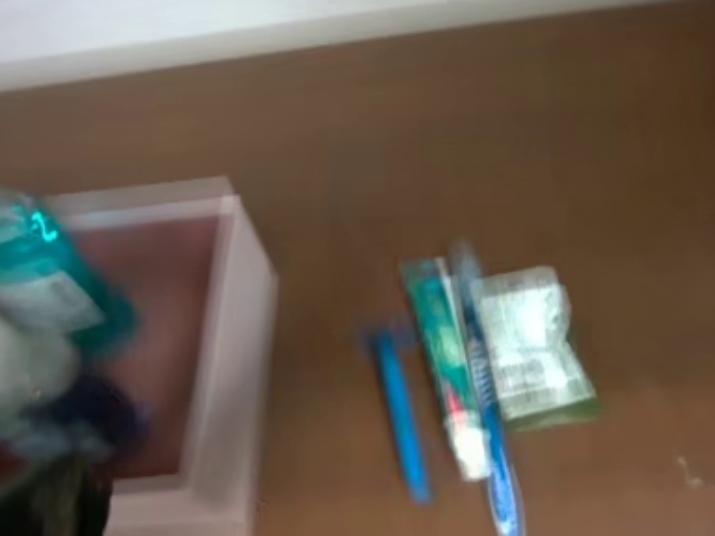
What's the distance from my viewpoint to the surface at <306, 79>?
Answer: Looks like 62.0 centimeters.
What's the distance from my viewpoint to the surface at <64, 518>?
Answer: Looks like 8.8 centimeters.
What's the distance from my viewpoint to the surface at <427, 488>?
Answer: Looks like 35.0 centimeters.
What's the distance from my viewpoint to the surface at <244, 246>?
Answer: Looks like 39.6 centimeters.
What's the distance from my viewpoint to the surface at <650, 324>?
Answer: Looks like 38.9 centimeters.
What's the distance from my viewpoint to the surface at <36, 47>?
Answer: Looks like 66.3 centimeters.
